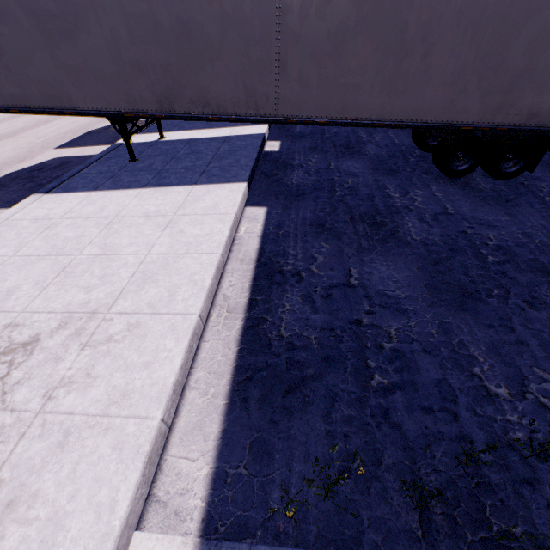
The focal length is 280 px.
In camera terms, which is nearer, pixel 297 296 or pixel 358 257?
pixel 297 296

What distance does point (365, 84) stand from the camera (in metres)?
6.27

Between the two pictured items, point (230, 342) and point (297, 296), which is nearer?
point (230, 342)

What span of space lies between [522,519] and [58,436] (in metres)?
4.15

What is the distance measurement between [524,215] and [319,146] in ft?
20.5

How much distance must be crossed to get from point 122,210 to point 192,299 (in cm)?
341

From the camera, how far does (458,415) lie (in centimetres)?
301

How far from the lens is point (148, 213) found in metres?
5.59

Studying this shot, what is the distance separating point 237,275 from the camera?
474 cm

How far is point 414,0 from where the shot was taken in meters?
5.32

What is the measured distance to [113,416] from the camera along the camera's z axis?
8.50ft

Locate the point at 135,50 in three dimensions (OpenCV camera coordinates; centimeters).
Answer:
(-314, -506, 619)

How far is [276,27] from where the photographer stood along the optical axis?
18.9 ft

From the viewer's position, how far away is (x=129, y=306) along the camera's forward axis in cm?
366

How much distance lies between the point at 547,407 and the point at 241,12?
27.0 ft

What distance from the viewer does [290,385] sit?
328 cm

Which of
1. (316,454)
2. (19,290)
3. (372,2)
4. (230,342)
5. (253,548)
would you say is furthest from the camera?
(372,2)

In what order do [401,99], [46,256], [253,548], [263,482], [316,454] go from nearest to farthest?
[253,548], [263,482], [316,454], [46,256], [401,99]

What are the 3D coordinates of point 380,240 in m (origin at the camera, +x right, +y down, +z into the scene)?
(2.09, -0.69, 5.47)

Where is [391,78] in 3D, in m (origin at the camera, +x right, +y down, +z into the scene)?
(2.61, -4.40, 6.16)

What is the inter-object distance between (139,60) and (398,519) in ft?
29.8

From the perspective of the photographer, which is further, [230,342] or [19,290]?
[19,290]

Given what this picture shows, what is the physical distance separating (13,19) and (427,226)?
1003cm
